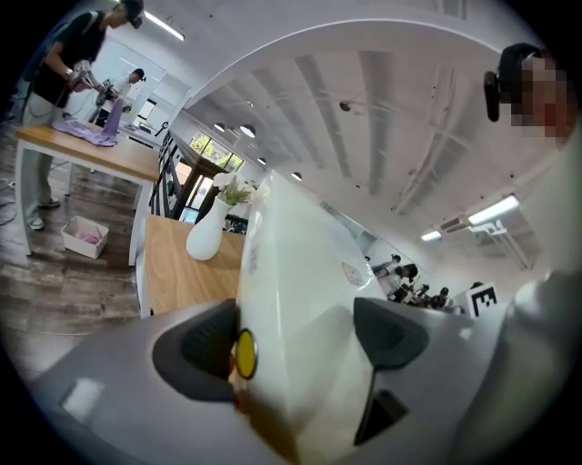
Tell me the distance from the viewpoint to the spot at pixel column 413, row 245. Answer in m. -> 4.499m.
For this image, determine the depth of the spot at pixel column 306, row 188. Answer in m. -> 6.648m.
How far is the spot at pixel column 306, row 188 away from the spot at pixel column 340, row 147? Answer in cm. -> 284.1cm.
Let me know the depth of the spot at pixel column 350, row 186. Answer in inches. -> 220.9in.
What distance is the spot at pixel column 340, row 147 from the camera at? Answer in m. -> 4.036m.
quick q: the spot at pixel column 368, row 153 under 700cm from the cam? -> Yes.
